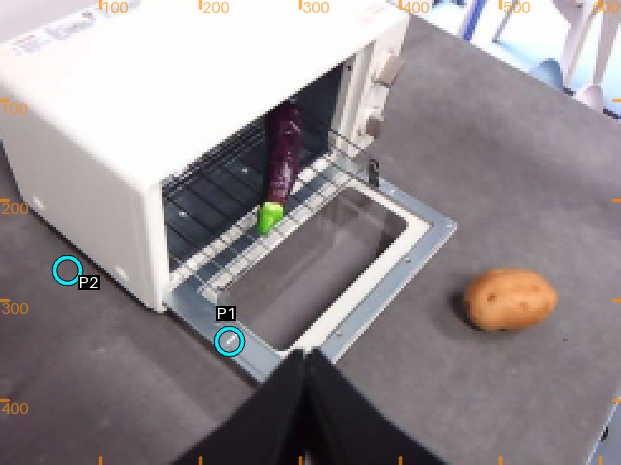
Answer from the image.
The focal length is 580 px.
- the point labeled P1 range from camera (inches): 20.5
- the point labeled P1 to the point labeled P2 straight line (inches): 7.9
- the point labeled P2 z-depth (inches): 23.5
